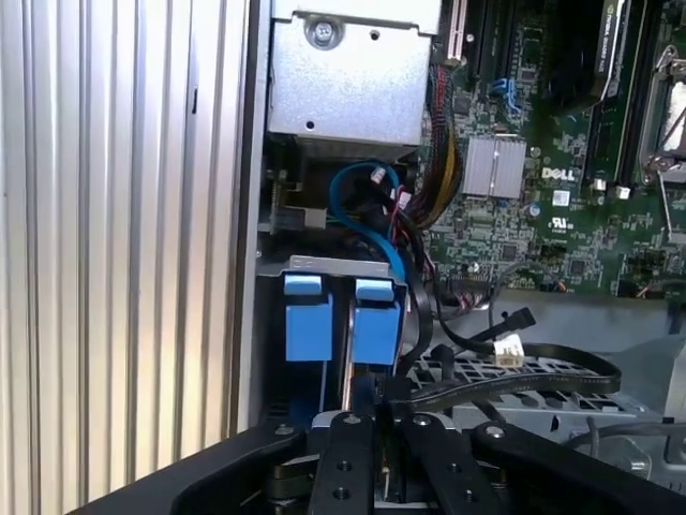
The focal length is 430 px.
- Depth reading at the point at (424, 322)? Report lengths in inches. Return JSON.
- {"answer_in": 8.9}
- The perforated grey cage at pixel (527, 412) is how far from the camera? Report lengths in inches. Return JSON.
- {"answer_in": 10.5}
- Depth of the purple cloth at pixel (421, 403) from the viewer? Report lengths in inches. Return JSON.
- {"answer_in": null}
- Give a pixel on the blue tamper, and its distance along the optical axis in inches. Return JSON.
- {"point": null, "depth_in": null}
